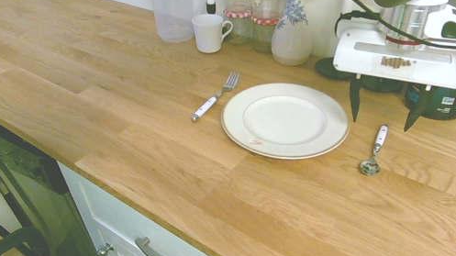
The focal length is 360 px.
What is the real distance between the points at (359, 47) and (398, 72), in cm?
7.3
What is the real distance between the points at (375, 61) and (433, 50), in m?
0.080
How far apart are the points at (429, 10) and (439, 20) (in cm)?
2.0
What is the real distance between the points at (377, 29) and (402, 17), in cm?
5.0
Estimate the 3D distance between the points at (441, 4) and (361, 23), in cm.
11.2
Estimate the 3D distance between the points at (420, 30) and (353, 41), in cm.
9.8
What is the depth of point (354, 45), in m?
0.563
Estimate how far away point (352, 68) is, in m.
0.582
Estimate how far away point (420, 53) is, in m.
0.531
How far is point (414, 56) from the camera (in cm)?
53.6
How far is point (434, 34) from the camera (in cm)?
49.0
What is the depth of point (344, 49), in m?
0.570
